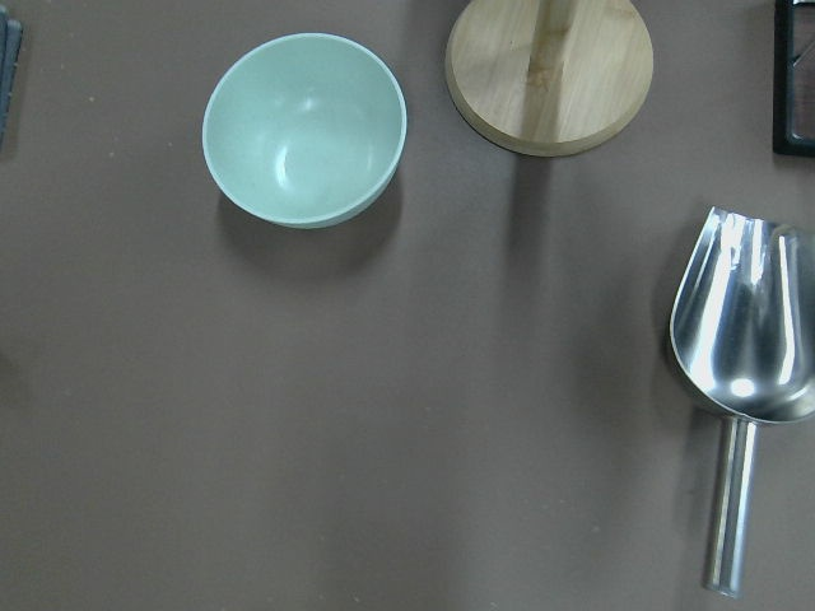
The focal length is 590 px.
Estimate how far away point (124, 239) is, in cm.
43.4
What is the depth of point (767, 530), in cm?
35.7
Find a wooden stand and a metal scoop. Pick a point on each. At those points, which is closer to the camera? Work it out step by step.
Wooden stand: pixel (549, 64), depth: about 42.3 cm
Metal scoop: pixel (745, 331), depth: about 36.3 cm
Depths: 36.3 < 42.3
Closer to the camera: metal scoop
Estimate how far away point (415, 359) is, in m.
0.397
